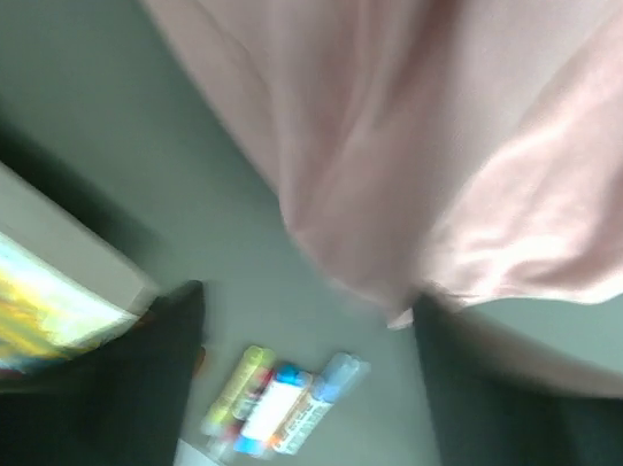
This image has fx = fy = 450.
**Question:** What depth would a depth sensor at the camera report for pixel (135,226)? Give it in mm. No need to be exact. Say it as you would aloud.
**Answer:** two hundred thirty-two millimetres

**Question:** Depth comparison between pixel (13,24) and pixel (517,385): which is farther?
**Answer:** pixel (13,24)

**Question:** Could you tell me how far apart pixel (541,403) and pixel (566,356) really are? Give it in mm. No need to be exact. Say it as you would aloud.
**Answer:** one hundred ninety-five millimetres

**Question:** Depth of pixel (115,78) from the viewer? Give it in mm. No need to be exact. Say it as you would aloud.
**Answer:** one hundred eighty millimetres

**Question:** pixel (159,355) vs pixel (566,356), which is further away
**Answer:** pixel (566,356)

**Question:** distance from camera to pixel (541,403)? Give it in mm. No need to be exact. Say it as you would aloud.
**Answer:** fifty-one millimetres

